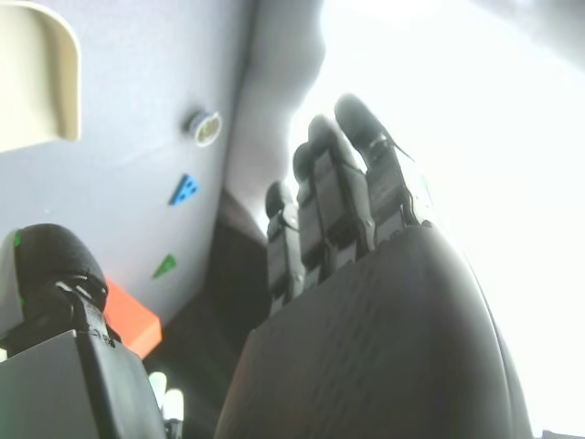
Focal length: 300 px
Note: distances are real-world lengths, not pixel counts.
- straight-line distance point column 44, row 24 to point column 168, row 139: 0.152 meters
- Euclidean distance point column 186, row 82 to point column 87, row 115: 0.095 meters
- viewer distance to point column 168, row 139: 0.309 meters
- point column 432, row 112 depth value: 0.316 meters
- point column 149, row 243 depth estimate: 0.406 meters
